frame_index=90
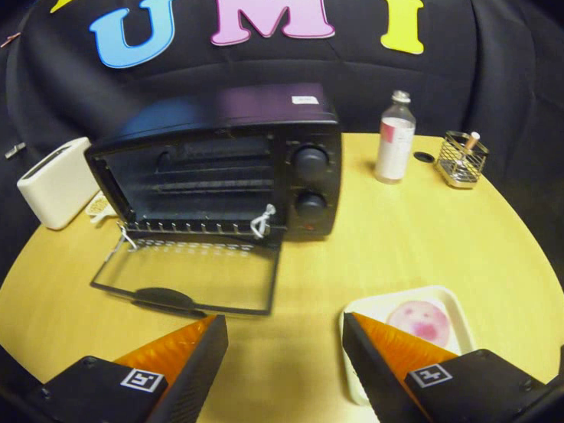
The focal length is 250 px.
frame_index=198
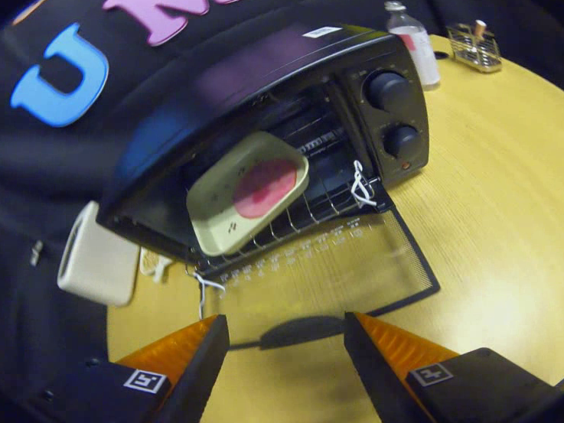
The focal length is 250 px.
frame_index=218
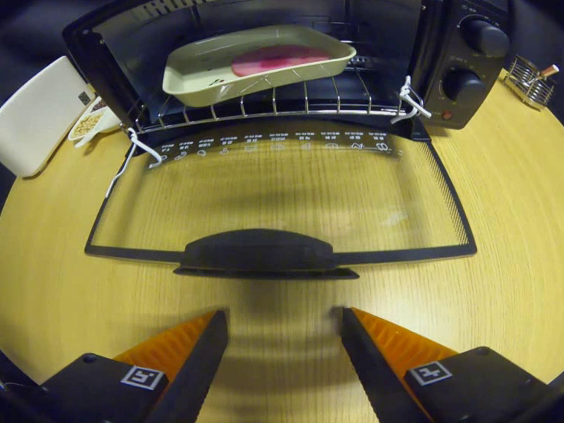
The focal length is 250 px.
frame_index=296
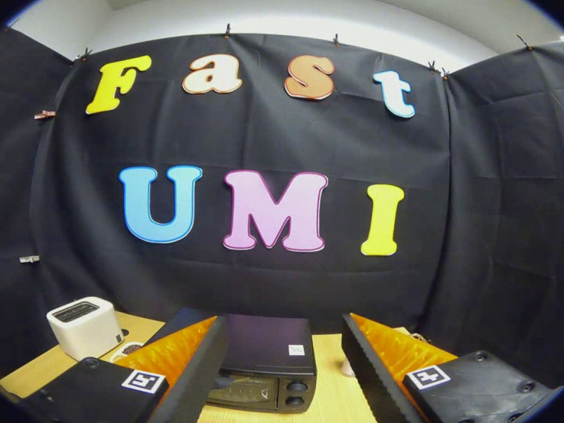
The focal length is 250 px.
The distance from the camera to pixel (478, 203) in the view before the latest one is 181mm.
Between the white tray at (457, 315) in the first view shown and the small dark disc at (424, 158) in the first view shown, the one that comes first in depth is the white tray.
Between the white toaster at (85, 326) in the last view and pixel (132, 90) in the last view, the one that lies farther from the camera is pixel (132, 90) in the last view.
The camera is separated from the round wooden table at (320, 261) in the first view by 324mm.
